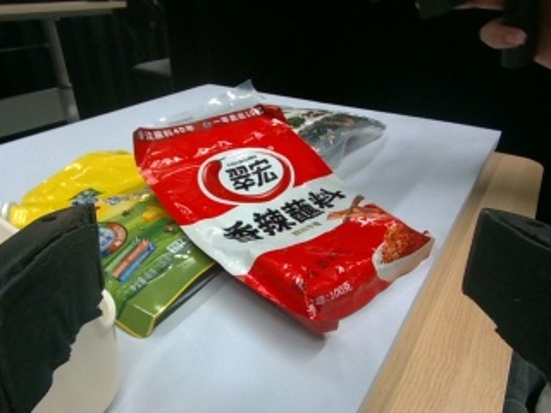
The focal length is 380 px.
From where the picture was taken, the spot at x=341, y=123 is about forty-three centimetres away.
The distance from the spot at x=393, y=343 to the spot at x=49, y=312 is nineteen centimetres.
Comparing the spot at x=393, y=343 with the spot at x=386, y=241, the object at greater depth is the spot at x=386, y=241.
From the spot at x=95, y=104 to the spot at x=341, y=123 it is two hundred twelve centimetres.
